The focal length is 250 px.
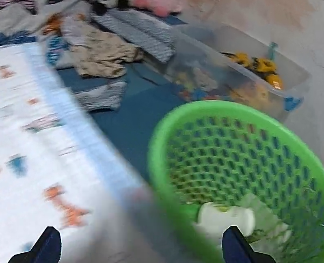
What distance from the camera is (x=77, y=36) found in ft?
3.166

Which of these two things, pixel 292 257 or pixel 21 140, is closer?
pixel 21 140

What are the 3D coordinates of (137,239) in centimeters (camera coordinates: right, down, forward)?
(-2.0, 9.1, 19.6)

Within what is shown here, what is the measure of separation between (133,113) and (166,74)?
11.17 inches

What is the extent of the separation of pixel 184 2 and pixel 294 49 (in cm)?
54.6

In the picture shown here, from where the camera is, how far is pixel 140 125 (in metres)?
0.765

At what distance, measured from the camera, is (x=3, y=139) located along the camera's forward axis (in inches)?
9.80

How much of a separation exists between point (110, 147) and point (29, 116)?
117 millimetres

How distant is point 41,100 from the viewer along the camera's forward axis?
1.016ft

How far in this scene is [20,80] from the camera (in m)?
0.341

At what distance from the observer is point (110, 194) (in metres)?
0.224

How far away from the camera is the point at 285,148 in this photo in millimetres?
365

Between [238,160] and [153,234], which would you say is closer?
[153,234]

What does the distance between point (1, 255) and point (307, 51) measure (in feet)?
3.138

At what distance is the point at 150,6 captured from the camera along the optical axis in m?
1.038

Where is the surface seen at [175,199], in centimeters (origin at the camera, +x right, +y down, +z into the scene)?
(1.2, 6.0, 21.5)

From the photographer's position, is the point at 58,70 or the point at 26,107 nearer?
the point at 26,107
